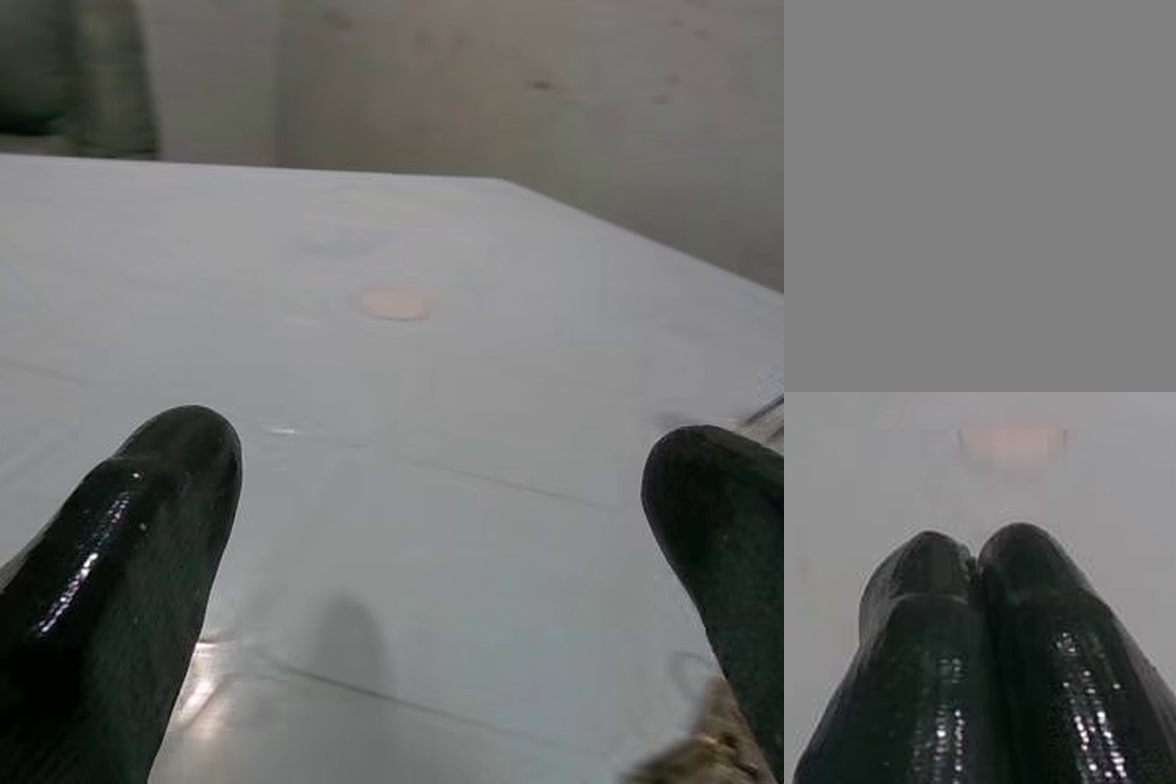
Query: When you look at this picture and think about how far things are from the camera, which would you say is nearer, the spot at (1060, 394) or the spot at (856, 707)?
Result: the spot at (856, 707)
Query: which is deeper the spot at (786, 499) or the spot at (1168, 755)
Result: the spot at (786, 499)
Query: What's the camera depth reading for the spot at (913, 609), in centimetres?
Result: 7.7 centimetres
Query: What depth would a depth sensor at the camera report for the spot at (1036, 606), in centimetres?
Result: 7.6 centimetres
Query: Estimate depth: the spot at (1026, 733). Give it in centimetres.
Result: 6.8 centimetres
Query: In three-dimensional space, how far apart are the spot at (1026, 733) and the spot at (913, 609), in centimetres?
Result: 1.7 centimetres
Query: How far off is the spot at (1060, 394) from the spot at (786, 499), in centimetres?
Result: 16.0 centimetres
